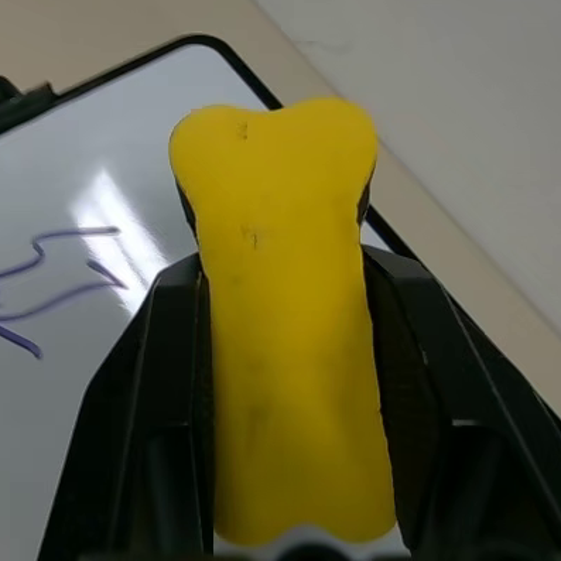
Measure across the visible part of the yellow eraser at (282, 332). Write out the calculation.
Real size ≈ 6.4 cm
Opposite edges: (271, 112), (293, 527)
Size in the image = √((293 - 271)² + (527 - 112)²) = 416 px
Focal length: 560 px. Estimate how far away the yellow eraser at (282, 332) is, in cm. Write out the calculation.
Depth = focal length · real size / size in the image = 560 · 6.4 / 416 = 8.6 cm
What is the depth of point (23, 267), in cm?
16.2
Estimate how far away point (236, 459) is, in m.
0.076
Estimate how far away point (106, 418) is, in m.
0.062
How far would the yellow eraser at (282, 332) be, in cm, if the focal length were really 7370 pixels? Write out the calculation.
Depth = focal length · real size / size in the image = 7370 · 6.4 / 416 = 113.4 cm
